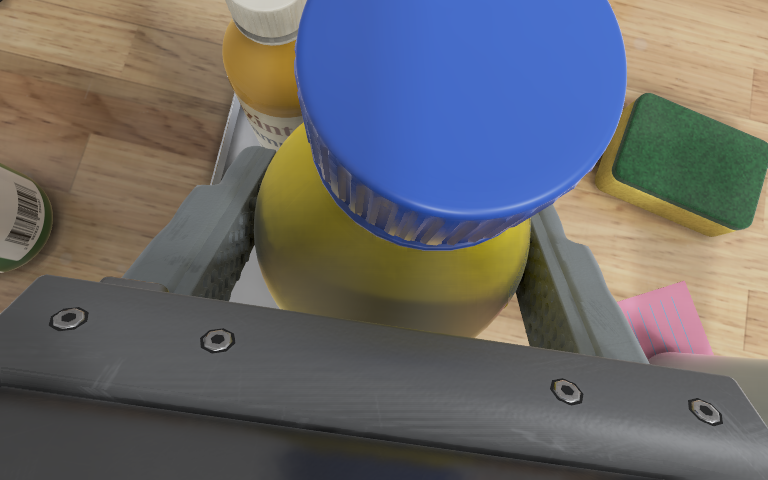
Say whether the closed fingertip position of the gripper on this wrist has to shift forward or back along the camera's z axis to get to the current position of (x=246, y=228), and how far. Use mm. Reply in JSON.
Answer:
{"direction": "back", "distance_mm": 32}

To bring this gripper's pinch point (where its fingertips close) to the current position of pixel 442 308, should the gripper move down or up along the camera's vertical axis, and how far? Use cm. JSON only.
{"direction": "down", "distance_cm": 2.8}

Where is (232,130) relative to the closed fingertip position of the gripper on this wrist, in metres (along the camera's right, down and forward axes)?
(-0.105, -0.059, 0.173)

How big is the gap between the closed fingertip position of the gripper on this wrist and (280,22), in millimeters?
76

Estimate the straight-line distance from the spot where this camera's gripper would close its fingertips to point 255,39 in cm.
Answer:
8.4

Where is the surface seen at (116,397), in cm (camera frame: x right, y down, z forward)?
(-3.3, 2.0, 6.2)

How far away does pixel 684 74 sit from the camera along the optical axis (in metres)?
0.372

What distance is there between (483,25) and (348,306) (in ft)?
0.217

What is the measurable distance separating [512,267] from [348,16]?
7.7cm

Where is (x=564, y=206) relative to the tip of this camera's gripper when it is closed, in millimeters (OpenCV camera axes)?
(122, -9, 184)

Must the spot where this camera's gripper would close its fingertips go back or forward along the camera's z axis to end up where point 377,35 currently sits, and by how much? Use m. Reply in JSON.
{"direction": "back", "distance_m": 0.111}

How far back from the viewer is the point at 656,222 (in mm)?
350

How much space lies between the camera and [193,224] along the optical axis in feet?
0.377

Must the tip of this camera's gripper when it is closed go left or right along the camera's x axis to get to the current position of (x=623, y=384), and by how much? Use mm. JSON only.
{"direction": "right", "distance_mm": 33}

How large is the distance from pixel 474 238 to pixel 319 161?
22 millimetres

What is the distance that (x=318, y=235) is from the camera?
0.304ft

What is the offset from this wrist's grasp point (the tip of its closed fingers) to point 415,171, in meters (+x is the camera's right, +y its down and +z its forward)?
(0.000, 0.008, -0.113)

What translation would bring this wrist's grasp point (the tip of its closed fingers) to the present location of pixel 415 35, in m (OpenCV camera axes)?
(0.000, -0.007, -0.111)

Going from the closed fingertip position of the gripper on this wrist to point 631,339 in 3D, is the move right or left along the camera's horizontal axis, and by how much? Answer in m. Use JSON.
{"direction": "right", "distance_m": 0.048}

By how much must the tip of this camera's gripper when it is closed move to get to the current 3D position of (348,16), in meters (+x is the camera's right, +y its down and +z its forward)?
(-0.007, -0.009, -0.111)
